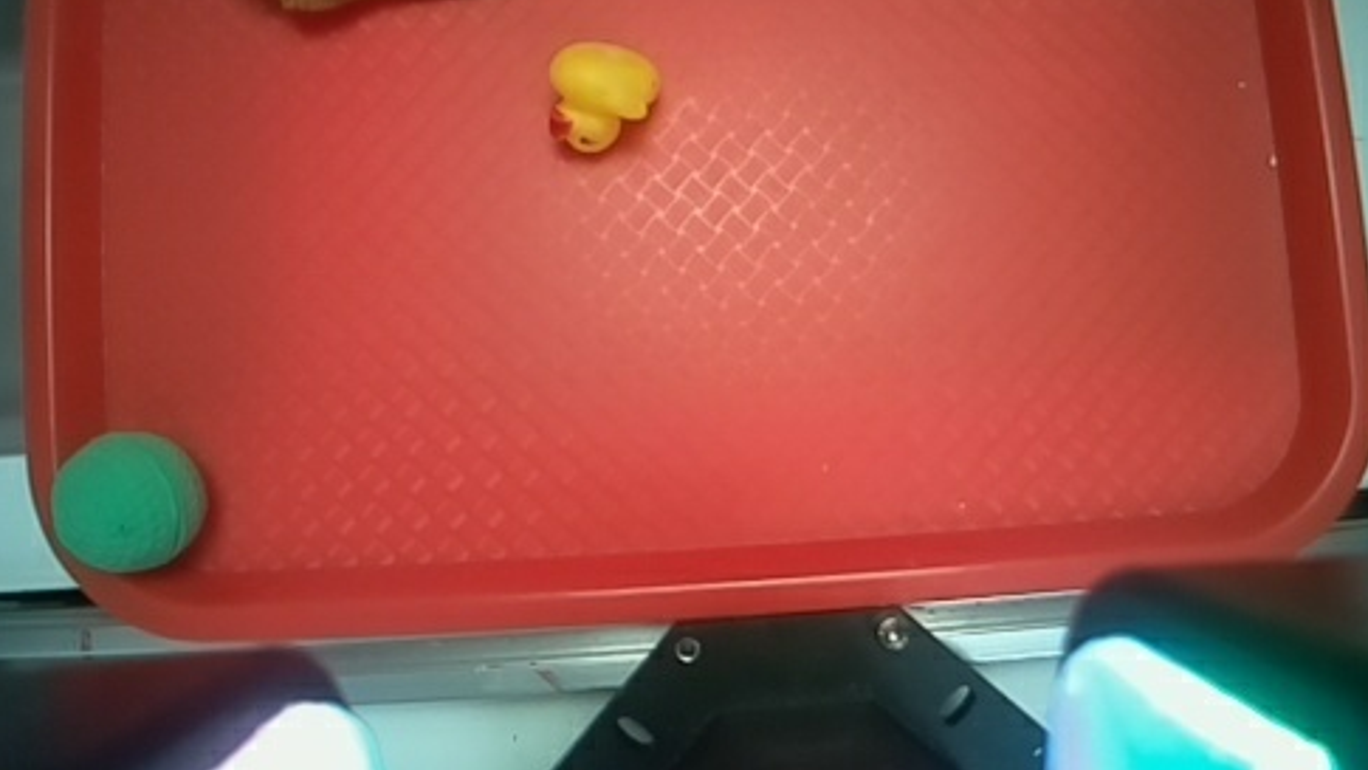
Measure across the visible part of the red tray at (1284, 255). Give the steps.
Physical size ≈ 40.9 cm
Opposite edges: (26, 179), (1347, 111)
Apparent size = sqrt((1347 - 26)^2 + (179 - 111)^2) = 1323 px
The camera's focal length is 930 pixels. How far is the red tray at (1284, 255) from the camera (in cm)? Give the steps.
Depth = focal length * physical size / apparent size = 930 * 40.9 / 1323 = 28.8 cm
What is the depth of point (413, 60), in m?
0.29
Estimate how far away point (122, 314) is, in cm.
28.0
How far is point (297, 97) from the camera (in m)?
0.28
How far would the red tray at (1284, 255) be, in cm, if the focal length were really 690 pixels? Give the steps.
Depth = focal length * physical size / apparent size = 690 * 40.9 / 1323 = 21.3 cm
